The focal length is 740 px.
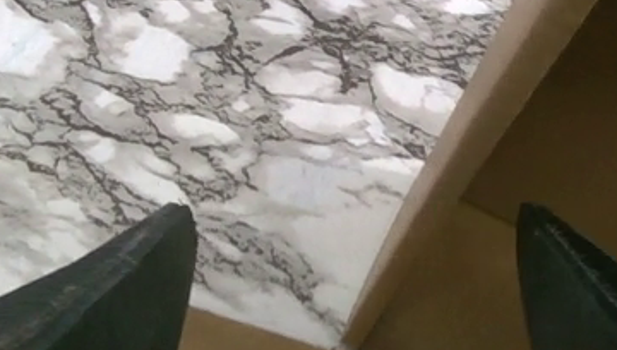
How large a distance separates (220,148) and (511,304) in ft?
0.328

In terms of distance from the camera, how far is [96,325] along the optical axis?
10.3cm

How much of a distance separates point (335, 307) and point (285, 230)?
2.7 cm

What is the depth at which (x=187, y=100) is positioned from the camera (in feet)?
0.779

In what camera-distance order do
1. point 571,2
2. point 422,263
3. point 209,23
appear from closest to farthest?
point 571,2 < point 422,263 < point 209,23

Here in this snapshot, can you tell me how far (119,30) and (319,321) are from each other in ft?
0.374

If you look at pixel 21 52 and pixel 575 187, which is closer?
pixel 575 187

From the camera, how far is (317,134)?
0.781 ft

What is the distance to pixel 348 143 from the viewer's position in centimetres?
23.8

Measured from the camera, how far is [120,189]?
22.2cm

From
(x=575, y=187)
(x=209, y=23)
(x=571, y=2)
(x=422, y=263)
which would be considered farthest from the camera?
(x=209, y=23)

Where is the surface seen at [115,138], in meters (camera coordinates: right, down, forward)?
(-0.057, -0.011, 0.228)

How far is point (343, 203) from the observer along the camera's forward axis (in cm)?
22.9

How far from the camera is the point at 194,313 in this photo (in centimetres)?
20.7

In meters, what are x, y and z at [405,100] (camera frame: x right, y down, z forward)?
(0.033, -0.025, 0.247)

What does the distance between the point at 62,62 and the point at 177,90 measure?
3.6 centimetres

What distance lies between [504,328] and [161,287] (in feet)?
0.400

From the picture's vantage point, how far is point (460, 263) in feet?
0.735

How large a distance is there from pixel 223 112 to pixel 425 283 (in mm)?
82

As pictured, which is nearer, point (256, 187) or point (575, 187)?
point (575, 187)

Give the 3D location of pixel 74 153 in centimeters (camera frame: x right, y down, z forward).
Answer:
(-6.7, -0.7, 22.5)

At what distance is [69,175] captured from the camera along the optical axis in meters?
0.222
